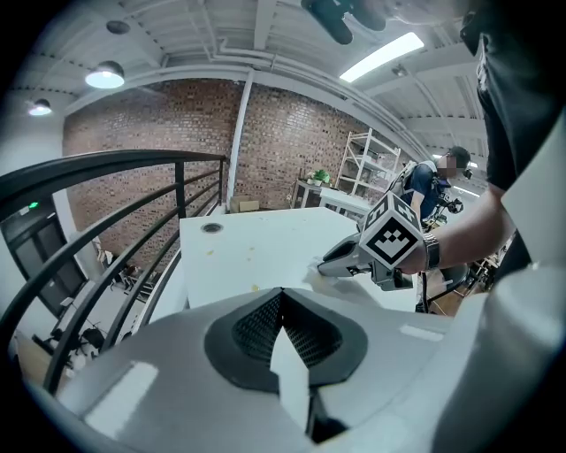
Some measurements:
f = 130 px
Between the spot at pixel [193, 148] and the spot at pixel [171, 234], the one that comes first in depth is the spot at pixel [193, 148].
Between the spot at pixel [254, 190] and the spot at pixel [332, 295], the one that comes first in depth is the spot at pixel [332, 295].
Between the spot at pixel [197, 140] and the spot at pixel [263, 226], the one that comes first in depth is the spot at pixel [263, 226].
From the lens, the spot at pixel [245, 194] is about 2.5 m away.
